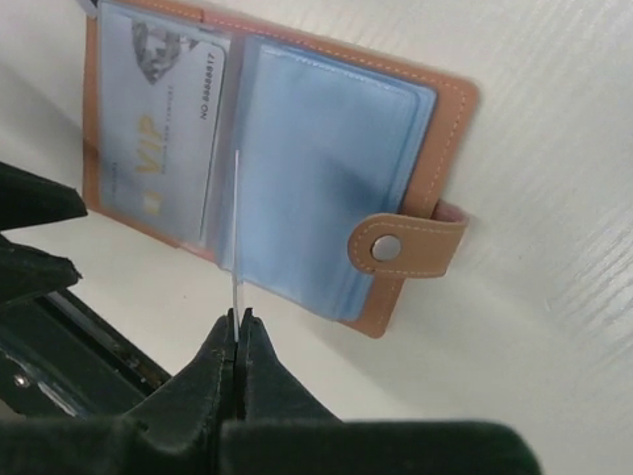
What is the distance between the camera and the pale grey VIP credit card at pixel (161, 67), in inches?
7.8

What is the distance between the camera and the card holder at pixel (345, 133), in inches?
6.9

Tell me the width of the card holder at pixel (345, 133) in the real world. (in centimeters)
8.8

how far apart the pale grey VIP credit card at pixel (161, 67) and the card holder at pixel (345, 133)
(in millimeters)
77

